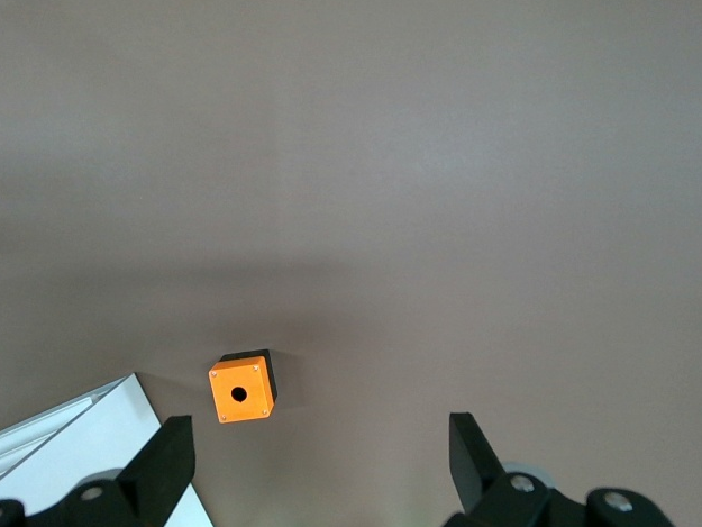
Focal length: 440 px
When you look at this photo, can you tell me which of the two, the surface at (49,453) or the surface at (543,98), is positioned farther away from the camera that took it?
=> Probably the surface at (543,98).
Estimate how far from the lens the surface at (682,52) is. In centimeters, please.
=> Somewhere near 56.6 cm.
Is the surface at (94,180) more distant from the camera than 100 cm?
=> No.
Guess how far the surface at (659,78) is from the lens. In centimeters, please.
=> About 57.2 cm from the camera.
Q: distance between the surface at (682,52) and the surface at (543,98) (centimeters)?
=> Roughly 18.5 cm in a straight line.
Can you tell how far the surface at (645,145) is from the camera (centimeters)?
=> That's 58.6 cm.
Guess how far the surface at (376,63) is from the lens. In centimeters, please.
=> I'd say 58.2 cm.
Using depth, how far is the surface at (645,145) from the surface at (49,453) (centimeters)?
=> Around 81.8 cm.
